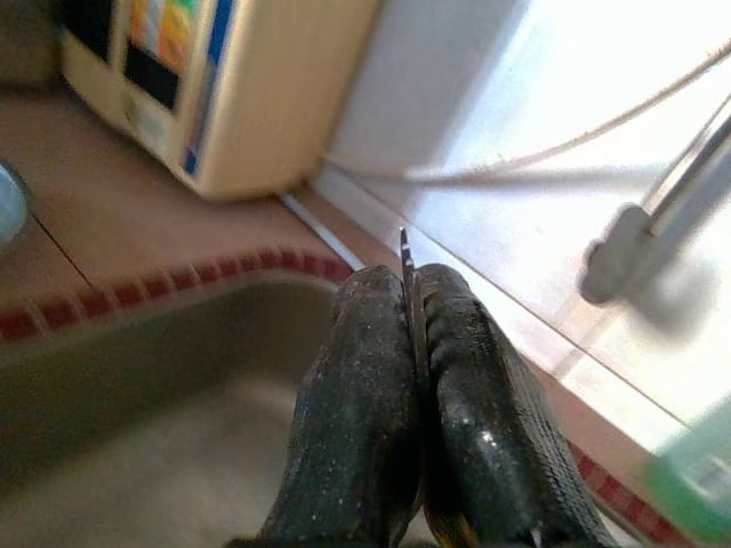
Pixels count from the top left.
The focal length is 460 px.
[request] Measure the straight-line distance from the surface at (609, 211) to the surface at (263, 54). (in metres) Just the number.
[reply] 0.277
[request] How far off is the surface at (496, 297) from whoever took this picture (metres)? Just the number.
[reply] 0.407
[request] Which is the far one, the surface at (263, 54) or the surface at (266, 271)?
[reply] surface at (266, 271)
